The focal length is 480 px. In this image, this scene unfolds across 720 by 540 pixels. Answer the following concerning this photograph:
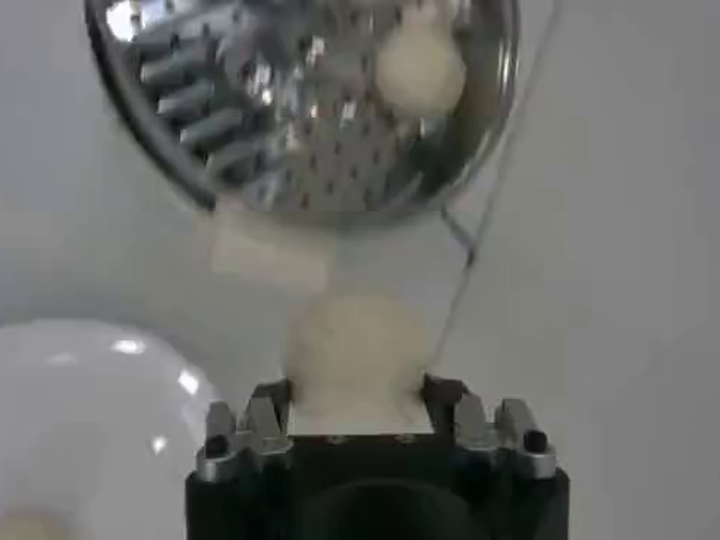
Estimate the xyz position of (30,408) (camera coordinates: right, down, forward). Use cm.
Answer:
(-28.5, 12.0, 39.3)

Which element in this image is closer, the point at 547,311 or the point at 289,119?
the point at 289,119

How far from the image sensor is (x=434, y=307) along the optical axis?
594 mm

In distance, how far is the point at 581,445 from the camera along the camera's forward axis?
2.284 feet

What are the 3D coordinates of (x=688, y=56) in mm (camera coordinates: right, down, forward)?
(514, -334, 774)

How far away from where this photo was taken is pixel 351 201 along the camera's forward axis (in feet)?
1.262

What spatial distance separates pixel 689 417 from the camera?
0.792m

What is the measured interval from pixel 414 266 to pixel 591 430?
15.03 inches

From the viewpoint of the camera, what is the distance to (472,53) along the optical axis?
0.387 metres

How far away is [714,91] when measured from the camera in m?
0.800

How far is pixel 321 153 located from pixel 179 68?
0.117m

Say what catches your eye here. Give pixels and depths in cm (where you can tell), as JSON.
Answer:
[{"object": "small white block", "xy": [272, 254]}, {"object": "steamer", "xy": [305, 101], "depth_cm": 36.4}]

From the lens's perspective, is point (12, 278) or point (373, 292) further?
point (373, 292)

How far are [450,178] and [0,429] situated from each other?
426mm

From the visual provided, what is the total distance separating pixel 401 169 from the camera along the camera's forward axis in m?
0.402

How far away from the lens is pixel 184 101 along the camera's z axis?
1.050 ft

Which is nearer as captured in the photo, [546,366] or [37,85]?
[37,85]

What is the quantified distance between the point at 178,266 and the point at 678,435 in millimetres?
804
